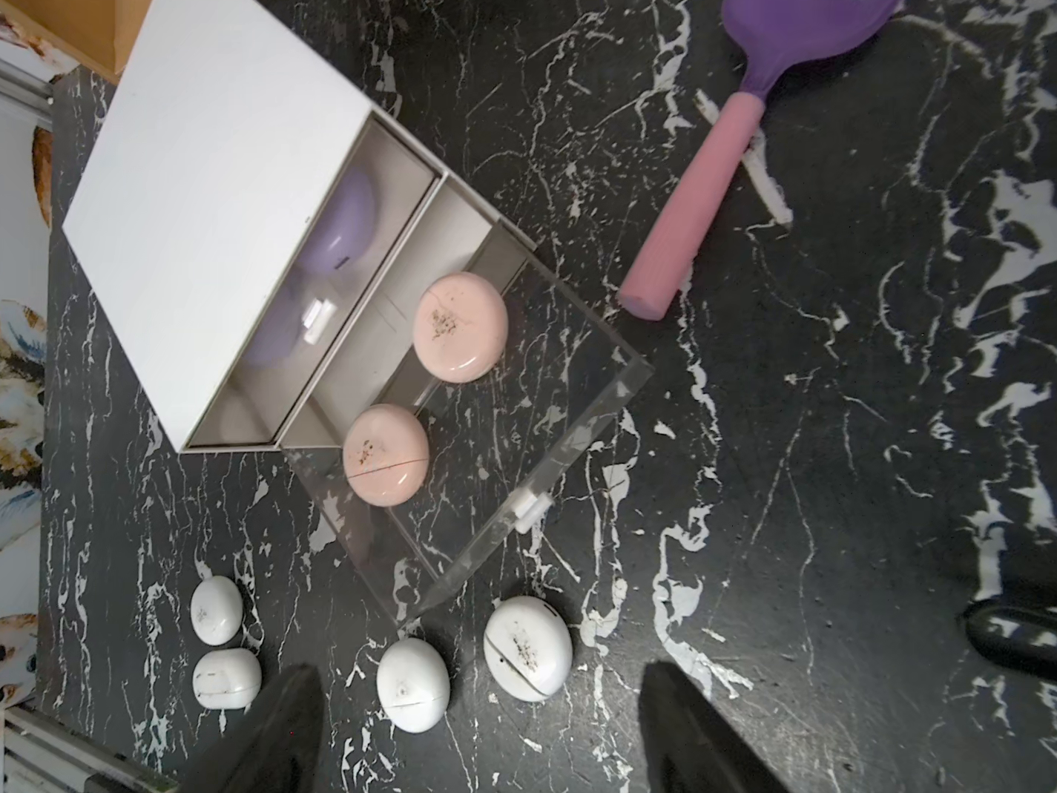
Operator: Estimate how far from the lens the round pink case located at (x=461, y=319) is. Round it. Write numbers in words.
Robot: Twenty-three centimetres
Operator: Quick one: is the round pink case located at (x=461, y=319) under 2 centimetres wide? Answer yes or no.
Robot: No
